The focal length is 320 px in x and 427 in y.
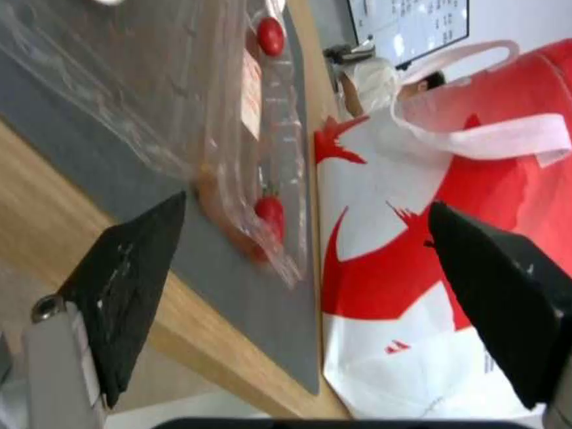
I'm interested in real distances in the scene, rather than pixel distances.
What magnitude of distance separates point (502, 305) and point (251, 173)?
0.172 m

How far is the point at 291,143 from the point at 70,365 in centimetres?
29.1

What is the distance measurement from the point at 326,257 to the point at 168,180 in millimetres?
237

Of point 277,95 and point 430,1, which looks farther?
point 430,1

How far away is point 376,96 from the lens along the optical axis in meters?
1.969

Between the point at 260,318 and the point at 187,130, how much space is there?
4.04 inches

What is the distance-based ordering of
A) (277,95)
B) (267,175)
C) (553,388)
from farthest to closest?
(277,95)
(267,175)
(553,388)

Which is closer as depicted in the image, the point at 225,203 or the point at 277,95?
the point at 225,203

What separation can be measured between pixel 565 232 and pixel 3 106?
342 millimetres

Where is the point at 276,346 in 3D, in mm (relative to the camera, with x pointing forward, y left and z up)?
(227, 7, -70)

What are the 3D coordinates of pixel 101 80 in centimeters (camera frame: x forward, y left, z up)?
(12.1, 7.2, 3.9)

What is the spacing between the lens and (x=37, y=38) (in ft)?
0.326

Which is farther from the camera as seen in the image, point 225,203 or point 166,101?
point 225,203

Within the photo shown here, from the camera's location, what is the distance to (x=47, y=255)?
0.104 metres

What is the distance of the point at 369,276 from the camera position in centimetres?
31.3

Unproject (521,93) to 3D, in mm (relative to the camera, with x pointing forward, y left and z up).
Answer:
(280, -208, 80)

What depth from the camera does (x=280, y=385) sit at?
222 mm

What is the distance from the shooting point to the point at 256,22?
302mm

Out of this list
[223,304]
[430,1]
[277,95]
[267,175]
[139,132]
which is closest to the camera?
[139,132]

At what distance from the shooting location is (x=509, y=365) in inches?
3.51

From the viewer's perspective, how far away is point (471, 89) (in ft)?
1.031

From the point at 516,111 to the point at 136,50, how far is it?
304mm

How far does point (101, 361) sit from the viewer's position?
7.6 cm
